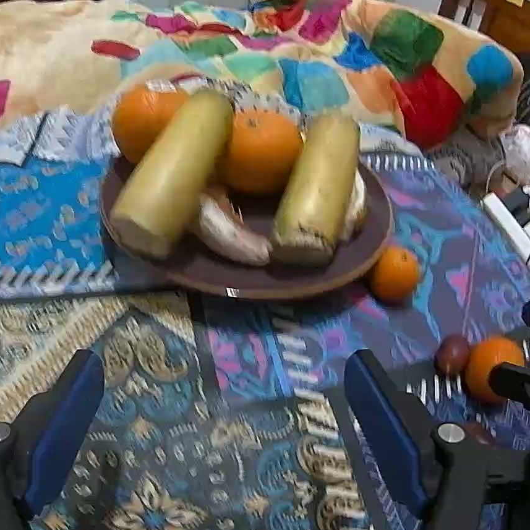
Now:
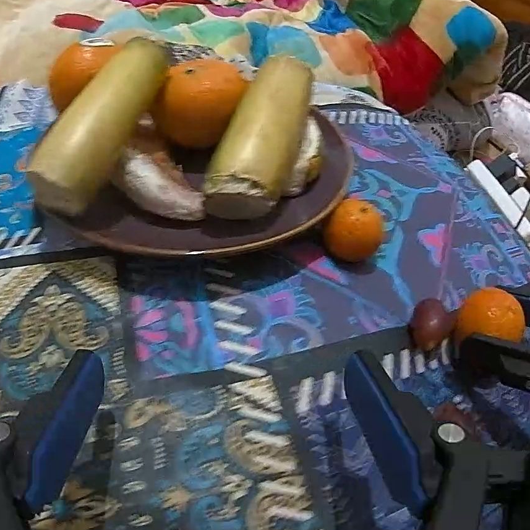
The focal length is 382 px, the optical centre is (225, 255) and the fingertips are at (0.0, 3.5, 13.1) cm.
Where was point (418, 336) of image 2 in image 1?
[442, 363]
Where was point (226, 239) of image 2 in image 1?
[288, 281]
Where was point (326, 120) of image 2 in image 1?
[369, 171]
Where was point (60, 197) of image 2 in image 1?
[142, 239]
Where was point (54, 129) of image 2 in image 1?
[135, 175]
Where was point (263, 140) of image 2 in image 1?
[323, 196]
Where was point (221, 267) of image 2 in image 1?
[283, 305]
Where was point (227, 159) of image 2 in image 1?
[291, 212]
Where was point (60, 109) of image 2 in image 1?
[133, 152]
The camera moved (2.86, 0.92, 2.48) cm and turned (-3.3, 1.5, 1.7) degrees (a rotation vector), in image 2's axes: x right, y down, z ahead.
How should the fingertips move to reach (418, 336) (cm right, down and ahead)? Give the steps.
Match in image 1: (442, 363)
Lens distortion: too large to triangulate
Estimated depth: about 15.5 cm
Right of the camera: about 8.8 cm
Down from the camera: about 3.7 cm
Offset = (right, down, depth) - fingertips = (8.8, 3.7, 15.5) - (0.0, 3.5, 13.1) = (8.8, 0.2, 2.4) cm
Between the fingers? no
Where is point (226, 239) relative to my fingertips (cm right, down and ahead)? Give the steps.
Match in image 1: (288, 281)
Lens distortion: small
Without the rotation = (288, 281) rotated by (3.3, -1.5, -1.7) degrees = (278, 257)
Disparity in x = 278 - 226 = 52 px
Pixels from centre = 278 - 225 = 53 px
Depth = (focal length * move right - pixels from centre * move ahead) / disparity = (382 * 2.86 - 53 * 2.48) / 52 = (1092.52 - 131.44) / 52 = 961.08 / 52 = 18.5 cm
Right of the camera = (x - centre x) * depth / focal length = (226 - 225) * 18.5 / 382 = 0.0 cm
Down from the camera = (y - centre y) * depth / focal length = (239 - 255) * 18.5 / 382 = -0.8 cm
Offset = (right, down, depth) - fingertips = (0.0, -0.8, 18.5) - (0.0, 3.5, 13.1) = (0.0, -4.3, 5.4) cm
Between the fingers? no
